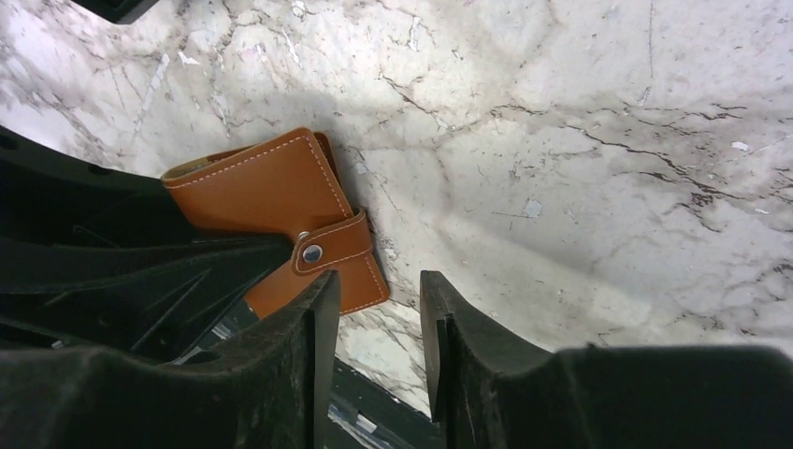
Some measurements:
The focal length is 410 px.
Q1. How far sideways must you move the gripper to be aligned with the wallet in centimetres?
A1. 5.5 left

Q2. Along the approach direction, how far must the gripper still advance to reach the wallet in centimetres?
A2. 4.5

